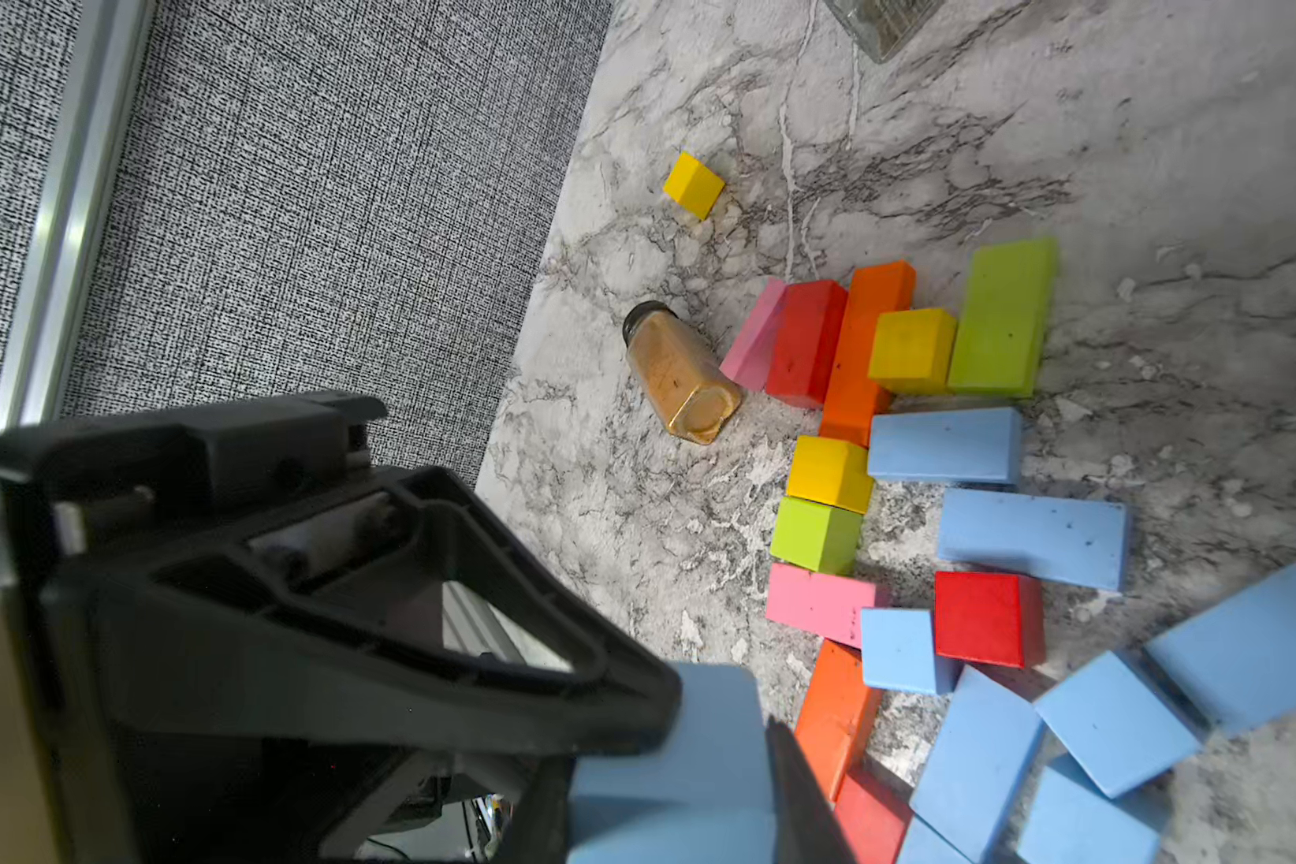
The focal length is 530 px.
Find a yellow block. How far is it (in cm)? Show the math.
Pixel: (828, 471)
Opposite edges: (792, 463), (872, 482)
Size in the image = sqrt((872 - 792)^2 + (482 - 463)^2) = 82 px
Actual size: about 4.0 cm
Depth = focal length * actual size / size in the image = 530 * 4.0 / 82 = 25.9 cm
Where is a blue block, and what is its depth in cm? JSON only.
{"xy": [1291, 645], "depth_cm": 15.1}
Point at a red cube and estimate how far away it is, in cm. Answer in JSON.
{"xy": [986, 625], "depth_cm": 19.7}
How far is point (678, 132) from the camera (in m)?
0.484
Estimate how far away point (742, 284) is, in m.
0.378
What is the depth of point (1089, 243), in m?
0.220
